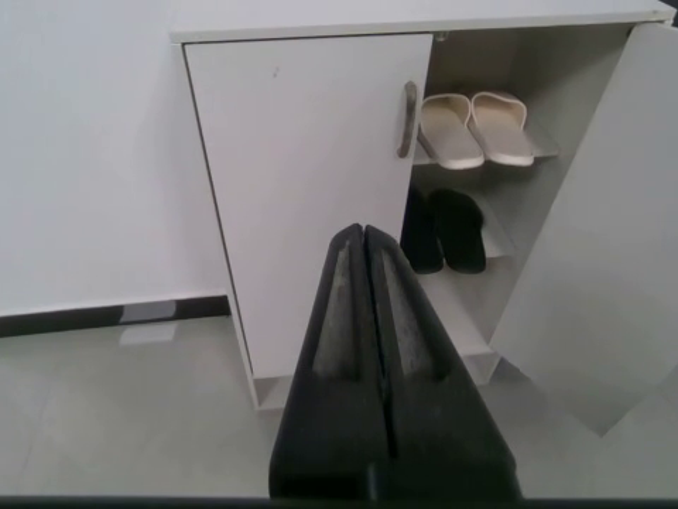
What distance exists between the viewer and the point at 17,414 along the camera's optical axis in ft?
3.046

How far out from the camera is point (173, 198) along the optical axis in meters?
0.863

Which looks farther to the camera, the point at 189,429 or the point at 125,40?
the point at 189,429

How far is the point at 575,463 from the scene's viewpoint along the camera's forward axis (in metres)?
0.913

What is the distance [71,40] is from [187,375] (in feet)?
2.212

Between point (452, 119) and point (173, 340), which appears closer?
point (452, 119)

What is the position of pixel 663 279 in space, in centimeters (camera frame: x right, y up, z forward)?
(41.6, -3.2, 60.5)

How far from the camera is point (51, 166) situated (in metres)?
0.776

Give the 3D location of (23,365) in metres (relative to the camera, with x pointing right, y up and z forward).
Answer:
(-0.702, -0.247, 1.008)

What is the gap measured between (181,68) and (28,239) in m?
0.654

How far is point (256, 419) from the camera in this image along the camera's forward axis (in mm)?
946

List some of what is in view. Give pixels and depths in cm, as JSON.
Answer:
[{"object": "cream slippers", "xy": [480, 129], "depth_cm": 67.4}, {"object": "black slippers", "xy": [444, 231], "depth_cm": 82.2}]

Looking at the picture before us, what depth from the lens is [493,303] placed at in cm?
88.5

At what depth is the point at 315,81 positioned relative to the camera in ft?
1.512

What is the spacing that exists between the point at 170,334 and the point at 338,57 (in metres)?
0.835

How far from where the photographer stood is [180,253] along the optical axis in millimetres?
966

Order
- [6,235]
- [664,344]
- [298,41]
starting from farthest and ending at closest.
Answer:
[6,235] > [664,344] > [298,41]

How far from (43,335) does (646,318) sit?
1.194m
